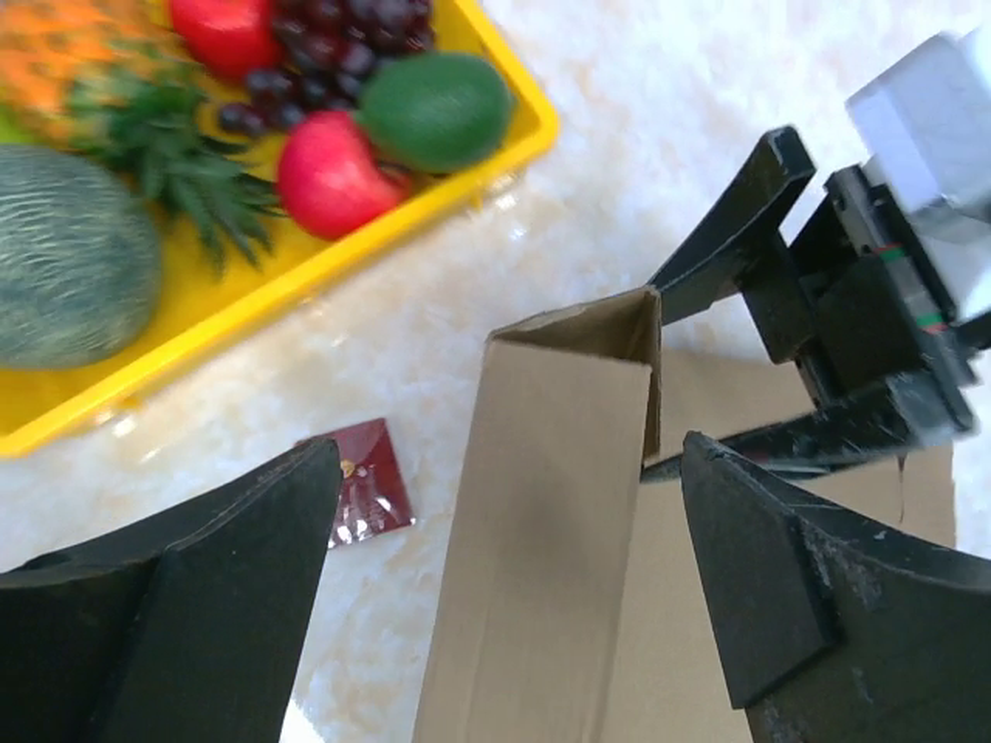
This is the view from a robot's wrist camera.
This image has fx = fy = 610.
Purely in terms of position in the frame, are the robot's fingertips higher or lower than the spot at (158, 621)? higher
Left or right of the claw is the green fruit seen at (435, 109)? left
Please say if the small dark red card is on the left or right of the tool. left
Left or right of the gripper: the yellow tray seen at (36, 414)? left
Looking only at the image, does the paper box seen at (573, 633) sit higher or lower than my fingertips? lower
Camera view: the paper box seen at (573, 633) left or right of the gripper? right
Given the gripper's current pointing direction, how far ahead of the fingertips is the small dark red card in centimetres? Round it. about 10cm
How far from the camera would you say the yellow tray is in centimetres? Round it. about 35cm
